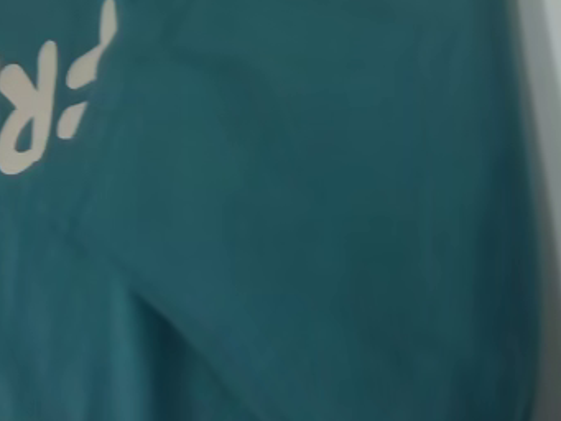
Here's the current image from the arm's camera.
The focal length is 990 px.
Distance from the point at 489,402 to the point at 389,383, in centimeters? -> Approx. 2.2 cm
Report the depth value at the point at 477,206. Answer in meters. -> Approx. 0.238 m
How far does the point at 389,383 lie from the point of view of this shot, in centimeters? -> Approx. 23.4 cm
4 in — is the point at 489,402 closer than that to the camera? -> No
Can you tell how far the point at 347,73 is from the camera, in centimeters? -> Approx. 27.0 cm
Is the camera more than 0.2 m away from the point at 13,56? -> Yes
